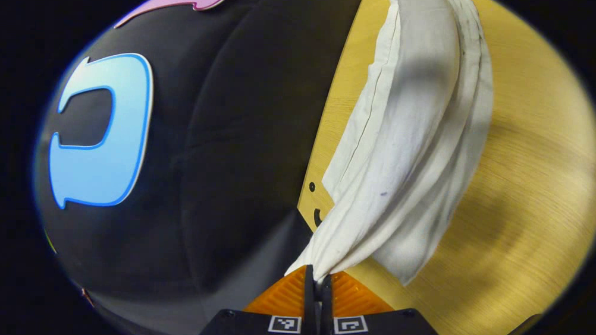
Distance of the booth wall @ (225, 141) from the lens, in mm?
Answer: 306mm
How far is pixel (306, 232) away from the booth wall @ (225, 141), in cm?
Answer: 31.4cm
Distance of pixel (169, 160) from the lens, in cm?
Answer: 26.4cm
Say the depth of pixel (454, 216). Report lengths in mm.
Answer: 134mm
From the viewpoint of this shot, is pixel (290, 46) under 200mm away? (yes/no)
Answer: No
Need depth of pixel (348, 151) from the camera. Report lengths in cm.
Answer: 30.7cm
